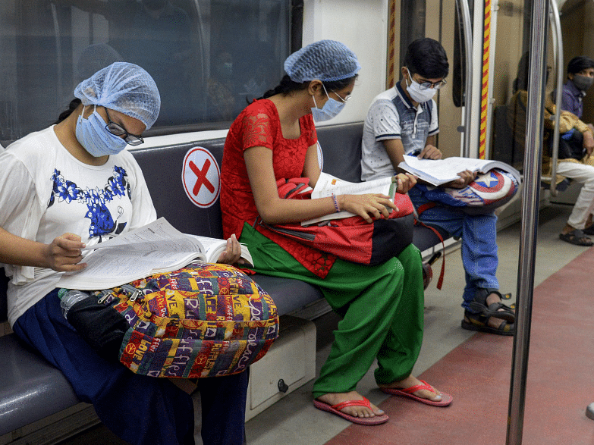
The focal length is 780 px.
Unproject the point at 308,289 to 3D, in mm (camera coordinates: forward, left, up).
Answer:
(2782, -39, -239)

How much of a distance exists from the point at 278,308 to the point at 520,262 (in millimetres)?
1067

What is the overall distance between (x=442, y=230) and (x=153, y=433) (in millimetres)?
2206

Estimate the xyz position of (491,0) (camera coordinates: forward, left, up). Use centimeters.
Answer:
(533, -129, 148)

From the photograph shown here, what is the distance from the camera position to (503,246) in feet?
18.8

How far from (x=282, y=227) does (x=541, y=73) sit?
142 cm

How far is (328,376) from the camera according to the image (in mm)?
2845

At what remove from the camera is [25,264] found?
2.01m

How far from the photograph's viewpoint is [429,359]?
11.3 ft

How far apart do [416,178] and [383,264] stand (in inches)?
36.7

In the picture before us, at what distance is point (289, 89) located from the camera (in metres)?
2.97

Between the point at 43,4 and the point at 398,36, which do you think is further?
the point at 398,36

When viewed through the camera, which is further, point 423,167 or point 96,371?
point 423,167

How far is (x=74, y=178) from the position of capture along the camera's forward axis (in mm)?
2170

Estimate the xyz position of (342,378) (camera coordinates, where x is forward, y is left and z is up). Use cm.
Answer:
(282, -16, -56)

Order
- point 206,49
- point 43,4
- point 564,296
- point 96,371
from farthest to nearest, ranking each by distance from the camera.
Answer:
point 564,296 → point 206,49 → point 43,4 → point 96,371

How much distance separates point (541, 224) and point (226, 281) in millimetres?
5234

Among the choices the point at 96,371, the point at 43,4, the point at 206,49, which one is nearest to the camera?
the point at 96,371

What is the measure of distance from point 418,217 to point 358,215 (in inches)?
42.6

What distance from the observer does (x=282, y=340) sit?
2797 mm

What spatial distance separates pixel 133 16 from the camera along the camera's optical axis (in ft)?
9.71

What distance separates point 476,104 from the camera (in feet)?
17.7

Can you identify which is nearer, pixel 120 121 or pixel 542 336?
pixel 120 121
